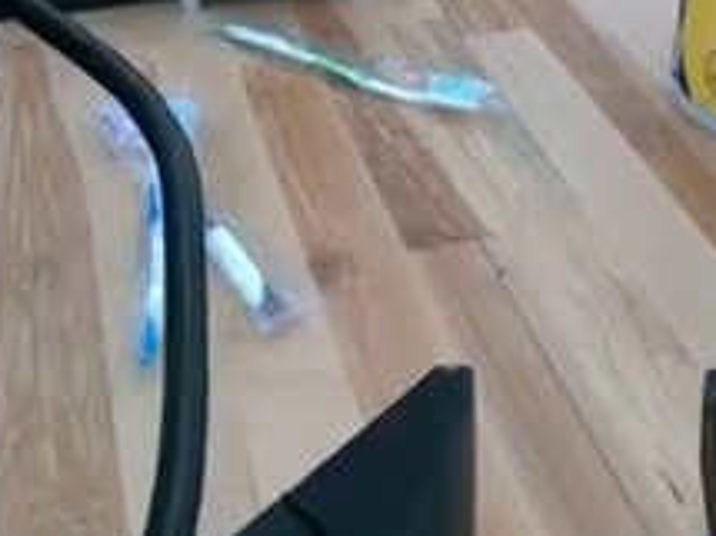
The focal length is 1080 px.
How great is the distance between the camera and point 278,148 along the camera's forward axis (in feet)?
1.81

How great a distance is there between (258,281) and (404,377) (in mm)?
79

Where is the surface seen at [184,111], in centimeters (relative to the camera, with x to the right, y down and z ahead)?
(-8.8, -8.2, 57.8)

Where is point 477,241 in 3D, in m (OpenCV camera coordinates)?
(0.055, -0.012, 0.485)

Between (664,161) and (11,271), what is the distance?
308 mm

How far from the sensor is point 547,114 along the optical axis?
0.57 m

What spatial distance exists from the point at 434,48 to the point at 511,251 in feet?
0.64

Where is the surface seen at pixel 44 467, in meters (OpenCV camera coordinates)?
(-0.108, 0.070, 0.399)

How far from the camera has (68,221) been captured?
0.51 meters

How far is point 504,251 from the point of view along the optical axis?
0.48m

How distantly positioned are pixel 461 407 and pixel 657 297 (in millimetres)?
371

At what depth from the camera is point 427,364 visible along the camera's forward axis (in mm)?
426

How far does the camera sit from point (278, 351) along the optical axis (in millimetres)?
437

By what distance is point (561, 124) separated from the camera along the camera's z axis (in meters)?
0.56

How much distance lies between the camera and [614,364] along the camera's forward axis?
0.42 m

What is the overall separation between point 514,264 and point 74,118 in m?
0.26

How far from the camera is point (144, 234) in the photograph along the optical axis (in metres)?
0.50
